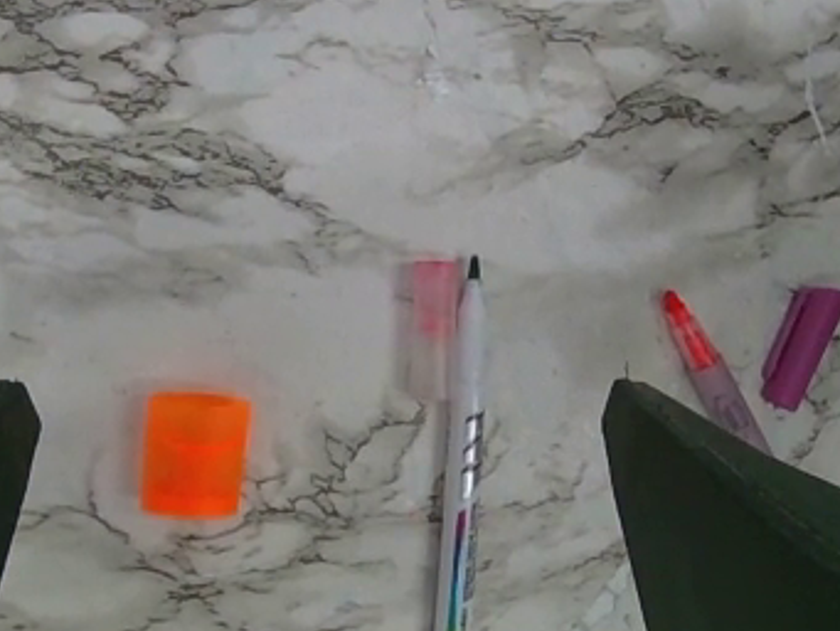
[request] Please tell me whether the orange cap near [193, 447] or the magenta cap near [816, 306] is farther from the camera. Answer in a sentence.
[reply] In this photo, of the orange cap near [193, 447] and the magenta cap near [816, 306], the more distant one is the magenta cap.
